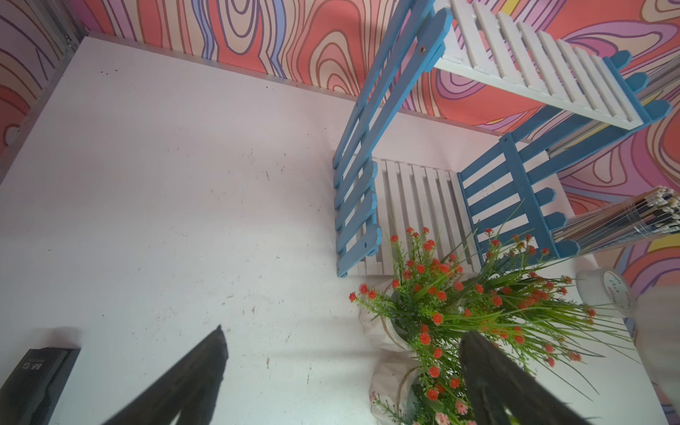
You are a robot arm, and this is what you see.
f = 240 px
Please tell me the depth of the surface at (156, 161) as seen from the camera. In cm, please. 35.4
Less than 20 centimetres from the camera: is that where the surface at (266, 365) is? No
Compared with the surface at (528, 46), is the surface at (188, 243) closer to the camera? No
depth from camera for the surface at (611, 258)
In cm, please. 61.4
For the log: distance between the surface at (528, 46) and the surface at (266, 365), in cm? 45.3
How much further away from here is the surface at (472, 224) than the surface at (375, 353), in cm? 14.8
